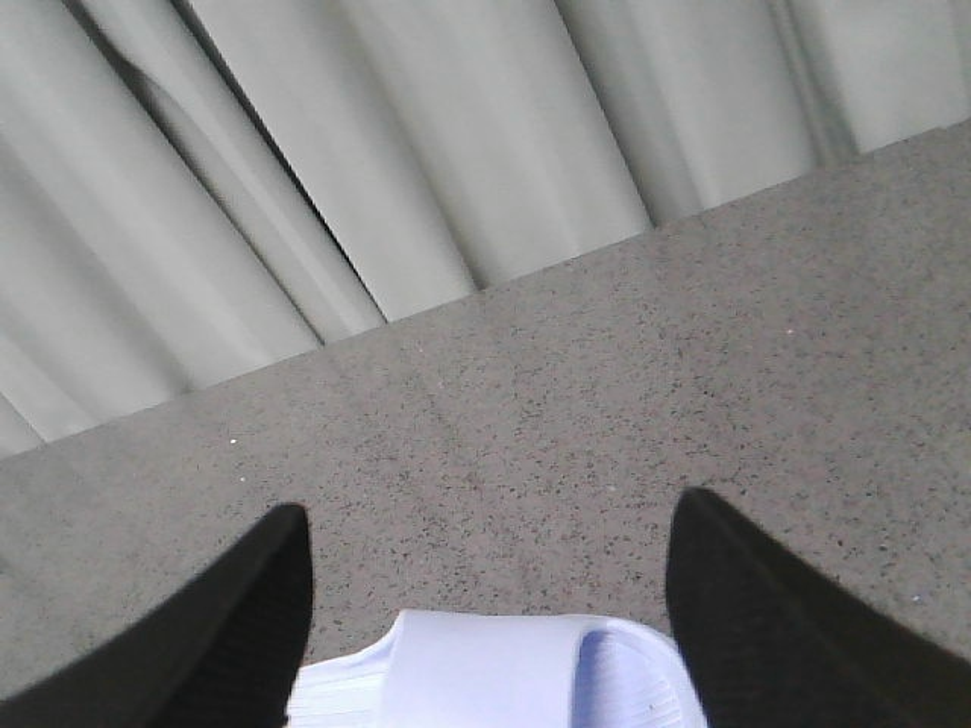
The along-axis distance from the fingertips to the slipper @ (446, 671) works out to 13.2 centimeters.
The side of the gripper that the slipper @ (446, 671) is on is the left.
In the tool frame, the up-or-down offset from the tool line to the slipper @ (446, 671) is 15.1 centimeters down.
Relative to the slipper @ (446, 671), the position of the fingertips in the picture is higher.
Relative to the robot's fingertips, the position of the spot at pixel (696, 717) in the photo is lower.
